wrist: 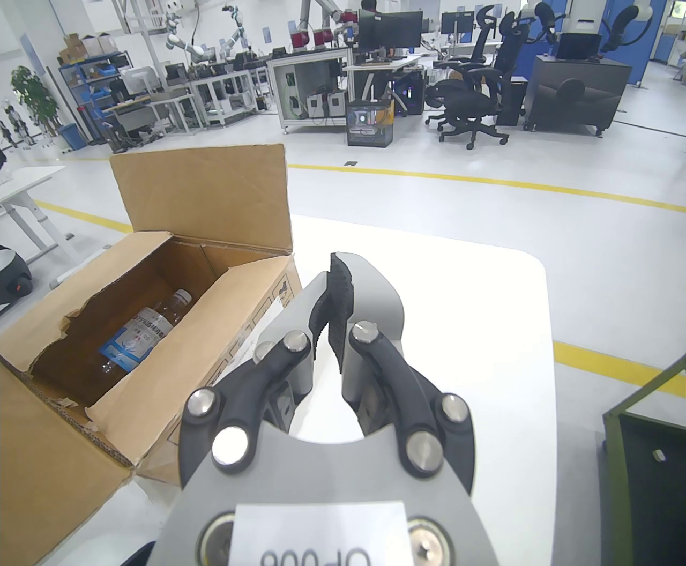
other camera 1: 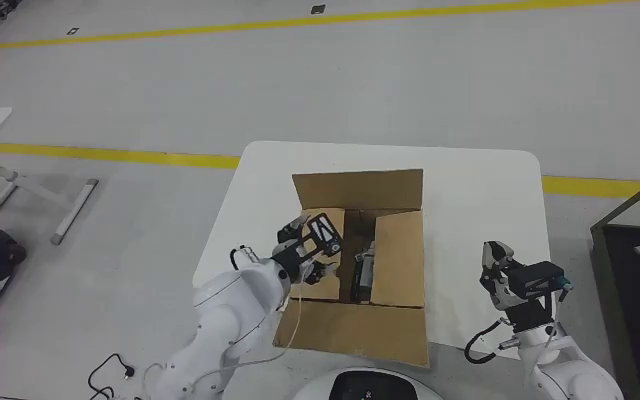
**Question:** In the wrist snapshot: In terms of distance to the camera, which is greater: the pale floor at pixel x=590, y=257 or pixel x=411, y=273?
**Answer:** The pale floor at pixel x=590, y=257.

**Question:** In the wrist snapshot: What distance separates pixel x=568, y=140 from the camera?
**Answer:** Close to 2.35 meters.

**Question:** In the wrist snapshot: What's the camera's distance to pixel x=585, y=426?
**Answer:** About 0.75 meters.

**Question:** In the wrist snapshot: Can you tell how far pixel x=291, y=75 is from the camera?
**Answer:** Roughly 3.21 meters.

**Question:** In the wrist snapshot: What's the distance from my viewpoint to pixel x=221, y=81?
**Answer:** About 4.38 meters.

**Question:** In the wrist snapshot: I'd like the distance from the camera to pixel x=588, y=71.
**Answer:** It's 2.10 meters away.

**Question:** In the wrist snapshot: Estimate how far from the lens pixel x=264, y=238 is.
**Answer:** Roughly 0.33 meters.

